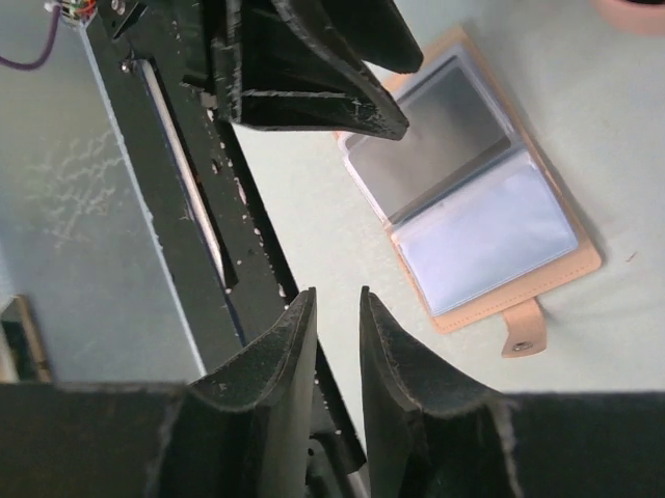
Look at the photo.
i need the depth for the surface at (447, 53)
25.0 cm.
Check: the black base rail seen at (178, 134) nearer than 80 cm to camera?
Yep.
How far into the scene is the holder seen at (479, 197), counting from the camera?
25.3 cm.
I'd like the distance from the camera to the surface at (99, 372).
51.7 cm.
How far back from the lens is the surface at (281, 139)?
34.4 cm.
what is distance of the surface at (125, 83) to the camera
44.3 cm.
